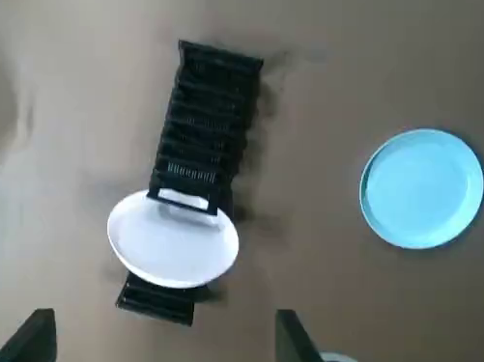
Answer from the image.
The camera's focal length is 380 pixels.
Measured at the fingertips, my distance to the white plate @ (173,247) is 377 mm.
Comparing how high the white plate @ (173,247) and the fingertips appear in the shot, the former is higher.
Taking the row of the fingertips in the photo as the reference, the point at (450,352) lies below it.
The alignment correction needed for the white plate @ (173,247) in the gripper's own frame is 14 mm left and 81 mm down.
